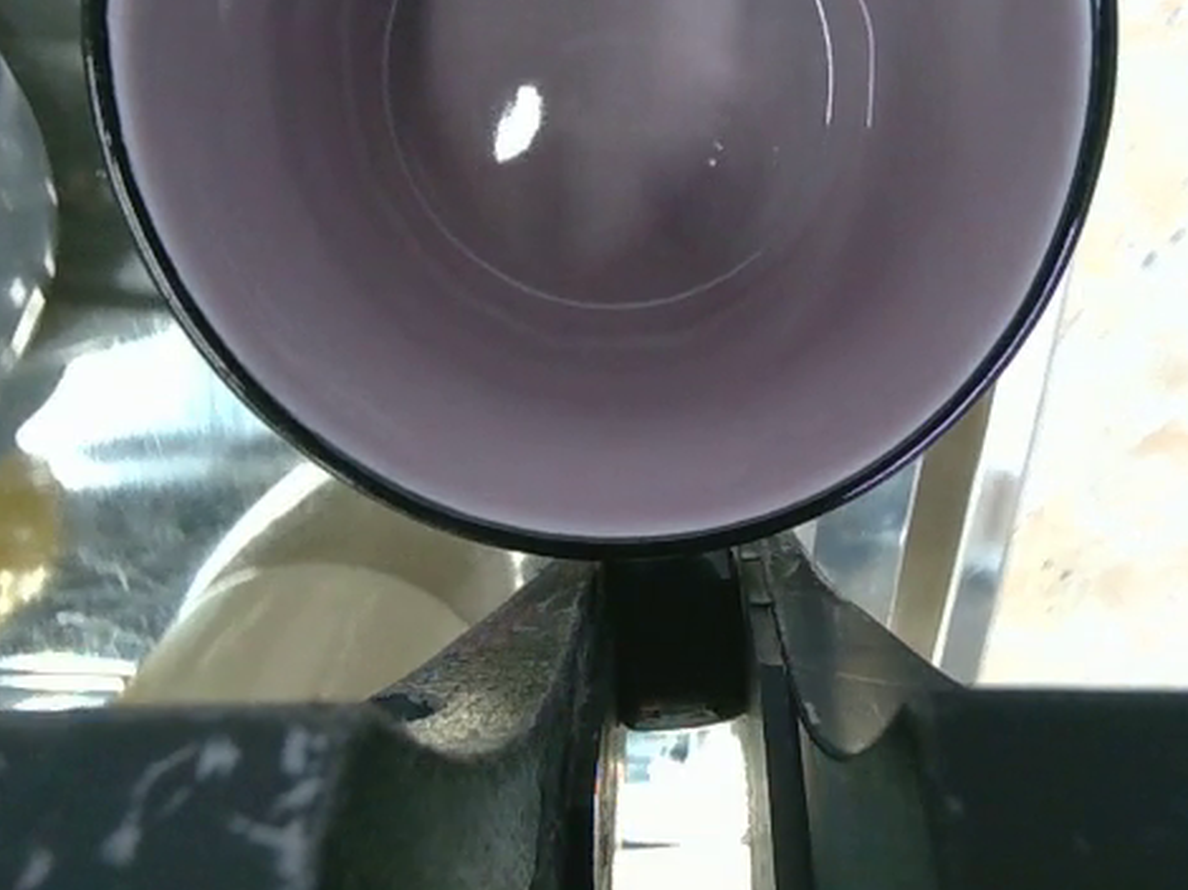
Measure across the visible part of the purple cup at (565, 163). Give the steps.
Actual size ≈ 8.7 cm
Endpoints: (112, 163), (1098, 163)
Size in pixels = 1098 − 112 = 986 px
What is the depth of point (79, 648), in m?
0.212
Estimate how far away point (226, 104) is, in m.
0.094
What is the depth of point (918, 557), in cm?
22.6
